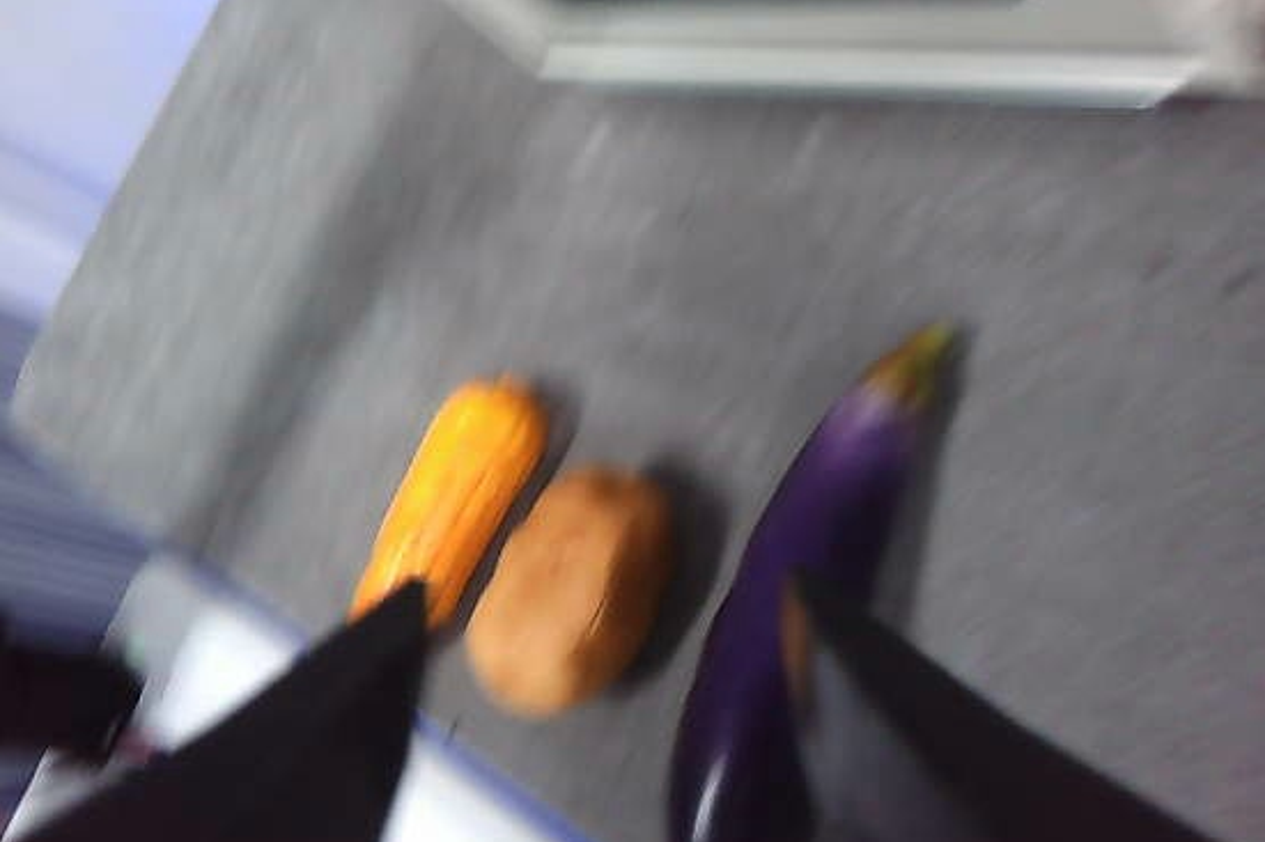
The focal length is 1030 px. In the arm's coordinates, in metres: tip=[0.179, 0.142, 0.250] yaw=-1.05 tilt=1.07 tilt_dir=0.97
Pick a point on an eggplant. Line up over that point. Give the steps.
Eggplant: at (740, 808)
Going straight down, the gripper lands at: (1121, 818)
Offset right in the image ≈ -0.091 m
Offset up in the image ≈ 0.004 m
Image right, in the arm's axes = (cos(yaw), sin(yaw)) = (cos(-1.05), sin(-1.05)) = (0.498, -0.867)
Image up, in the arm's axes = (-sin(yaw), cos(yaw)) = (0.867, 0.498)
Move = offset right × image right + offset up × image up = -0.091 × (0.498, -0.867) + 0.004 × (0.867, 0.498) = (-0.042, 0.081) m
New position = tip + move = (0.179, 0.142) + (-0.042, 0.081) = (0.137, 0.223) m
Distance to move = √((-0.042)² + 0.081²) = 0.091 m
Already lined up (within 0.02 m)? 0.091 ≥ 0.02, so no
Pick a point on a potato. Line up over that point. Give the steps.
Potato: at (568, 606)
Going straight down, the gripper lands at: (1121, 818)
Offset right in the image ≈ -0.146 m
Offset up in the image ≈ 0.069 m
Image right, in the arm's axes = (cos(yaw), sin(yaw)) = (cos(-1.05), sin(-1.05)) = (0.498, -0.867)
Image up, in the arm's axes = (-sin(yaw), cos(yaw)) = (0.867, 0.498)
Move = offset right × image right + offset up × image up = -0.146 × (0.498, -0.867) + 0.069 × (0.867, 0.498) = (-0.013, 0.161) m
New position = tip + move = (0.179, 0.142) + (-0.013, 0.161) = (0.166, 0.303) m
Distance to move = √((-0.013)² + 0.161²) = 0.162 m
Already lined up (within 0.02 m)? 0.162 ≥ 0.02, so no
